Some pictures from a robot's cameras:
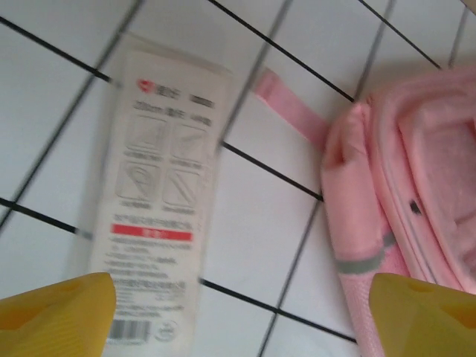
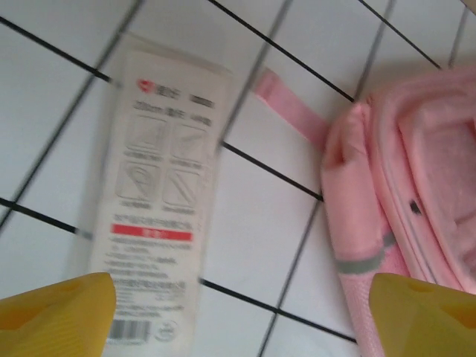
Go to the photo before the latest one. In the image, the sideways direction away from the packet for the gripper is right.
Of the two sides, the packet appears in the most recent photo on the left.
